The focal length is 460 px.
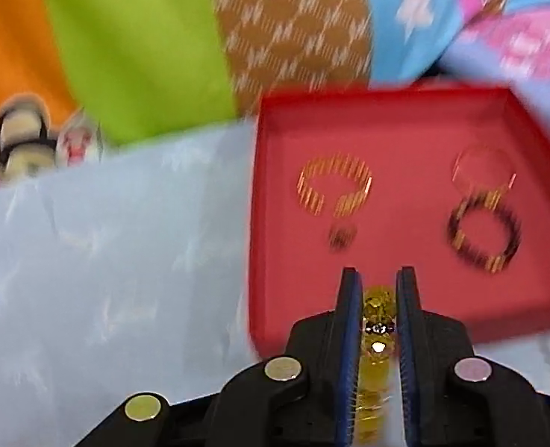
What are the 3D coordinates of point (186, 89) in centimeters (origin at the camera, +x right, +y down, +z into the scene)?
(-8.2, -11.6, 39.5)

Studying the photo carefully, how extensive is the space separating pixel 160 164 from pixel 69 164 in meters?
0.089

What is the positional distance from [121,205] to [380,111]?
0.249 m

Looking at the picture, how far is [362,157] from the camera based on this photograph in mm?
397

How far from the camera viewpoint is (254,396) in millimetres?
72

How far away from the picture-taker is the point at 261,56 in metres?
0.392

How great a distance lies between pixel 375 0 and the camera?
38.8 centimetres

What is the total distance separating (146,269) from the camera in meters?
0.343

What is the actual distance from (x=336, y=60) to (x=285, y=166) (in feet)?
0.370

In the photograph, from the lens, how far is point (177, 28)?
1.182ft

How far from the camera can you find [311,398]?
76 mm

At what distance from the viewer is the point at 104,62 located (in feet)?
1.172

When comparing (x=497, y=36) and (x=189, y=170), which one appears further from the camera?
(x=497, y=36)

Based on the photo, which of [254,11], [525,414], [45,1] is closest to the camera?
[525,414]

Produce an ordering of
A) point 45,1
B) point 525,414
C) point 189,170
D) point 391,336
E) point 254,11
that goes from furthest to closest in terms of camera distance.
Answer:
point 189,170 → point 254,11 → point 45,1 → point 391,336 → point 525,414

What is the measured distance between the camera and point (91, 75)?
36.2cm

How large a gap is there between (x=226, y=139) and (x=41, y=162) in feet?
0.608

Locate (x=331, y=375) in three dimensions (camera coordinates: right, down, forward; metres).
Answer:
(0.009, 0.027, 0.079)

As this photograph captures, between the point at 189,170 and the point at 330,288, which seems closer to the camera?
the point at 330,288

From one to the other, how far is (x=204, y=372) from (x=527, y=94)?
37.5cm

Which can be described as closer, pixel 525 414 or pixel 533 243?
pixel 525 414

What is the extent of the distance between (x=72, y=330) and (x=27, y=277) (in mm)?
75

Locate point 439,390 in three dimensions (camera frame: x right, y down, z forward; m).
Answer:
(0.027, 0.030, 0.073)
